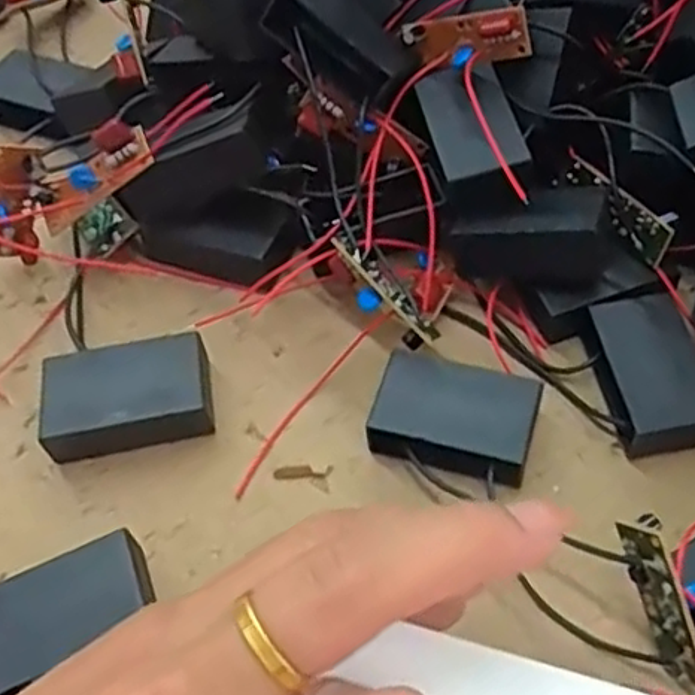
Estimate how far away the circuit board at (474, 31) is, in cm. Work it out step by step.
Edge pixels: (405, 45), (528, 25)
True size: about 4.2 cm
Size in the image = sqrt((528 - 405)^2 + (45 - 25)^2) = 125 px
Focal length: about 850 px
Depth = focal length * true size / size in the image = 850 * 4.2 / 125 = 28.6 cm
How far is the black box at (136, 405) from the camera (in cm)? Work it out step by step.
Edge pixels: (38, 413), (210, 381)
True size: about 5.4 cm
Size in the image = sqrt((210 - 38)^2 + (413 - 381)^2) = 175 px
Depth = focal length * true size / size in the image = 850 * 5.4 / 175 = 26.2 cm
